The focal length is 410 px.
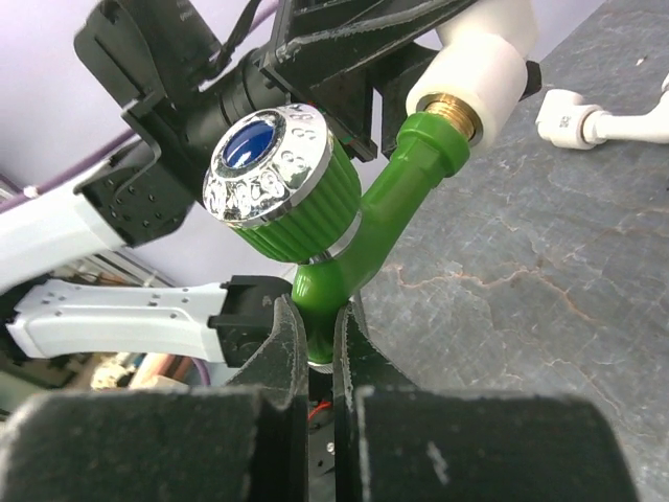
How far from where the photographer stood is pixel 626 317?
259 mm

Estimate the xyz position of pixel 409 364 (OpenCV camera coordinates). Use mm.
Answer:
(71, 105, 380)

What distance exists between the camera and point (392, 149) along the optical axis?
21.0cm

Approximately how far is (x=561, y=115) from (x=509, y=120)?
0.434 ft

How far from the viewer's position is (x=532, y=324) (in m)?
0.31

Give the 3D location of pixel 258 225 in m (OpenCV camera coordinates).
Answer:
(-0.018, -0.006, 0.098)

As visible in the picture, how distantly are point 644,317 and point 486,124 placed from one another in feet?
0.64

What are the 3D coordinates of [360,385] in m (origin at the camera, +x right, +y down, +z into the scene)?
(0.005, 0.025, 0.076)

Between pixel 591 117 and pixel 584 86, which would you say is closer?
pixel 591 117

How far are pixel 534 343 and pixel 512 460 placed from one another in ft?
0.99

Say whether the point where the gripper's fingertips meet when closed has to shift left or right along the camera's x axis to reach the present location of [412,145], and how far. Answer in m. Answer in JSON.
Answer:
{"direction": "right", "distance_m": 0.030}

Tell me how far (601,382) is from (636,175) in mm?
170

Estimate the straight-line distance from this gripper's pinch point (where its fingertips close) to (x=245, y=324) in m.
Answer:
0.22

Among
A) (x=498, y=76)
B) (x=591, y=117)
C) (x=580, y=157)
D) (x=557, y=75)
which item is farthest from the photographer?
(x=557, y=75)

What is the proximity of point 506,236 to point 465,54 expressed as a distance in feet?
0.88

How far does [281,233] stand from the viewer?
10.2 centimetres

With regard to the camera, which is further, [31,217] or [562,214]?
[562,214]

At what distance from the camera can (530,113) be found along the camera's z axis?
1.534ft

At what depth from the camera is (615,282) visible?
0.28 meters

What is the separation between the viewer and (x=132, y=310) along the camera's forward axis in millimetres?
370

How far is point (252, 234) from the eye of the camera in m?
0.10

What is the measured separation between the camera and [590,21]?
48.7 centimetres

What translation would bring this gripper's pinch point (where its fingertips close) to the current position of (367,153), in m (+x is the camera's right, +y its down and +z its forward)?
(0.020, -0.073, 0.069)

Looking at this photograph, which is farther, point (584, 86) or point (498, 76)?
point (584, 86)

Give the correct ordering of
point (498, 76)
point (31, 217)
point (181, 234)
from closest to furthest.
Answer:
point (498, 76) → point (31, 217) → point (181, 234)

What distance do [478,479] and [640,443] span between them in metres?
0.26

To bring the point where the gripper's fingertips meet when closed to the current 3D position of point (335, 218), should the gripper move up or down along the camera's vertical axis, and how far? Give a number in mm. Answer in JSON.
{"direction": "up", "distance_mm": 29}
